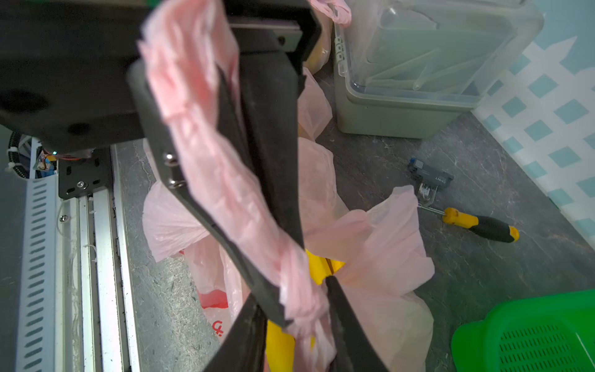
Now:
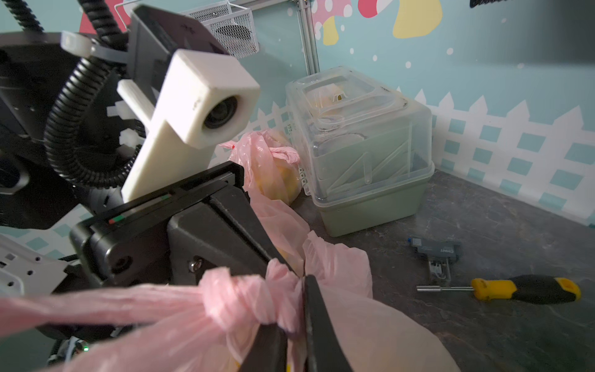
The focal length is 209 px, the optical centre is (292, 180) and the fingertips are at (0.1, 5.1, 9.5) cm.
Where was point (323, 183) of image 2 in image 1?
[369, 68]
